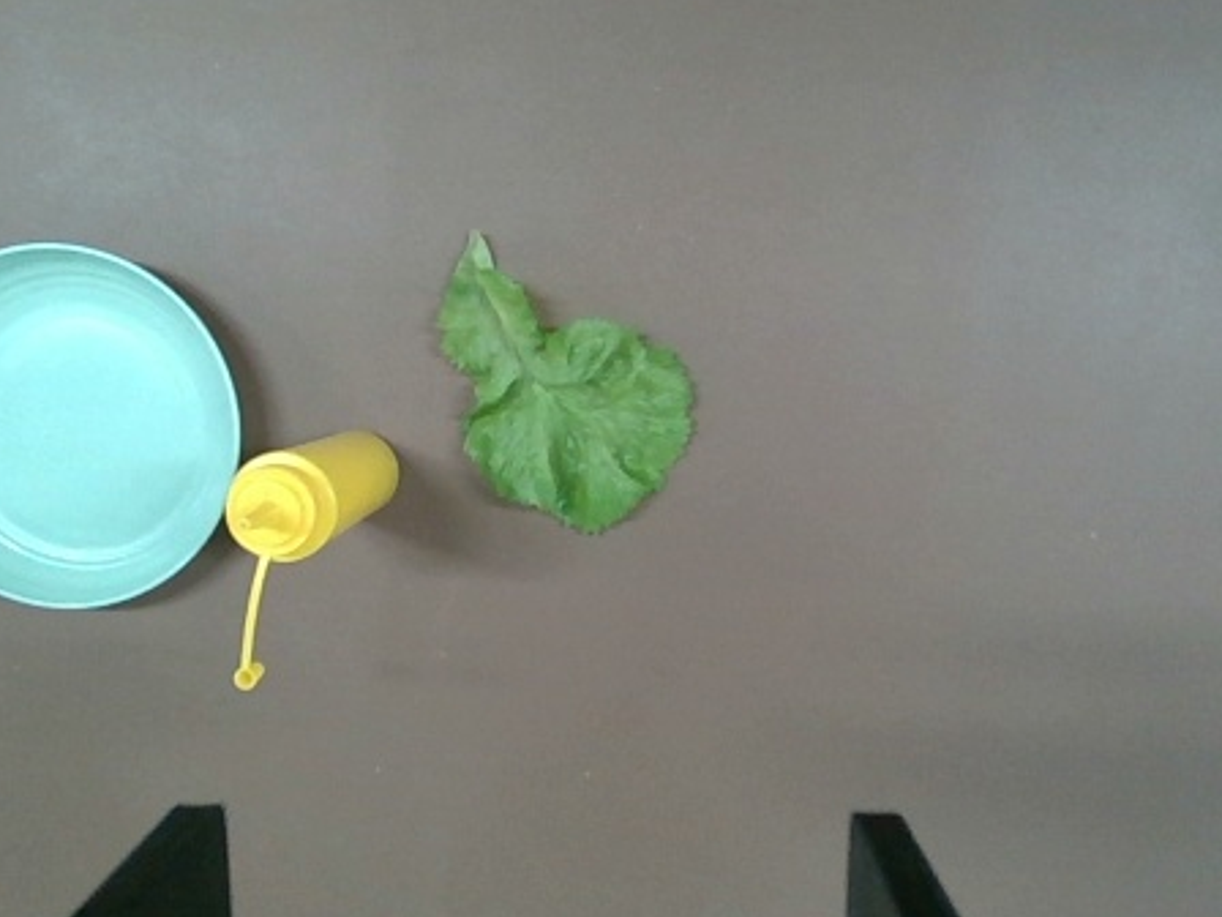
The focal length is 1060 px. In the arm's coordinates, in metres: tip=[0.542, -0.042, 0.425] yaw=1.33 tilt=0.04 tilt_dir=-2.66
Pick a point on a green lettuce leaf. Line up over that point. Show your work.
Green lettuce leaf: pixel (576, 427)
Where the gripper would land: (612, 497)
Offset right in the image ≈ -0.019 m
Offset up in the image ≈ 0.039 m
Image right, in the arm's axes = (cos(yaw), sin(yaw)) = (cos(1.33), sin(1.33)) = (0.238, 0.971)
Image up, in the arm's axes = (-sin(yaw), cos(yaw)) = (-0.971, 0.238)
Move = offset right * image right + offset up * image up = -0.019 * (0.238, 0.971) + 0.039 * (-0.971, 0.238) = (-0.042, -0.009) m
Target = tip + move = (0.542, -0.042) + (-0.042, -0.009) = (0.500, -0.051) m
Distance to move = sqrt((-0.042)^2 + (-0.009)^2) = 0.043 m
Already lined up (within 0.02 m)? 0.043 >= 0.02, so no
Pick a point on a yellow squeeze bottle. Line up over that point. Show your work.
Yellow squeeze bottle: pixel (304, 495)
Where the gripper would land: (612, 497)
Offset right in the image ≈ -0.124 m
Offset up in the image ≈ 0.020 m
Image right, in the arm's axes = (cos(yaw), sin(yaw)) = (cos(1.33), sin(1.33)) = (0.238, 0.971)
Image up, in the arm's axes = (-sin(yaw), cos(yaw)) = (-0.971, 0.238)
Move = offset right * image right + offset up * image up = -0.124 * (0.238, 0.971) + 0.020 * (-0.971, 0.238) = (-0.049, -0.116) m
Target = tip + move = (0.542, -0.042) + (-0.049, -0.116) = (0.493, -0.158) m
Distance to move = sqrt((-0.049)^2 + (-0.116)^2) = 0.126 m
Already lined up (within 0.02 m)? 0.126 >= 0.02, so no
